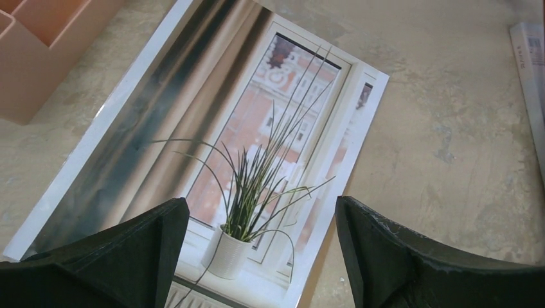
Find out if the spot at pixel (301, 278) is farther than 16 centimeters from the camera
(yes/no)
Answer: Yes.
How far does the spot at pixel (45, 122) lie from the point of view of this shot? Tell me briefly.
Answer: Depth: 30.4 centimeters.
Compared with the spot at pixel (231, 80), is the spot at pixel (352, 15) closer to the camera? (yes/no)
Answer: No.
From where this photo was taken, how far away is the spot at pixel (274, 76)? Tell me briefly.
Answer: Roughly 35.8 centimeters.
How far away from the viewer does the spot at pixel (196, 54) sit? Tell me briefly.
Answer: Depth: 34.5 centimeters.
